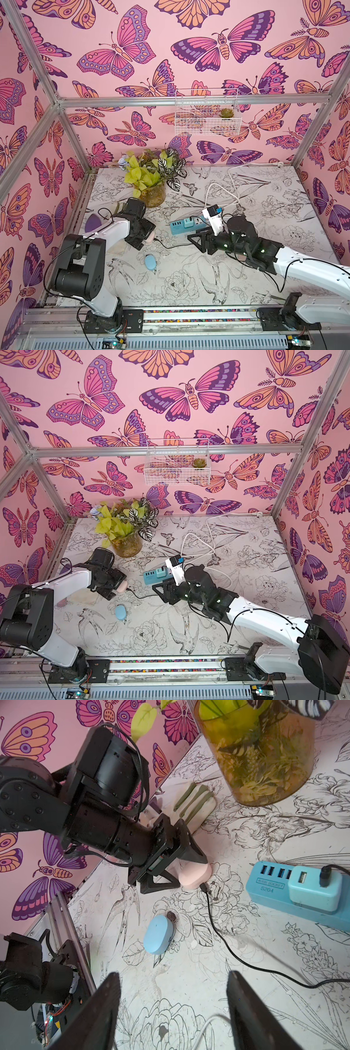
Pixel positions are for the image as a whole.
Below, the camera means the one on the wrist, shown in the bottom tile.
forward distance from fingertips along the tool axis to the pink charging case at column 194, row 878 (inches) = 9.0
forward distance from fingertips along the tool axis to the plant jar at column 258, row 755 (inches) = 10.8
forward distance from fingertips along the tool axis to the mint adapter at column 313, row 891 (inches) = 3.7
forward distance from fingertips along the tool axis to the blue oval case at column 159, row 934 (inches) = 6.9
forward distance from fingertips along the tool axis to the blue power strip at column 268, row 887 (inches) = 6.1
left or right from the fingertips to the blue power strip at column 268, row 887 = right
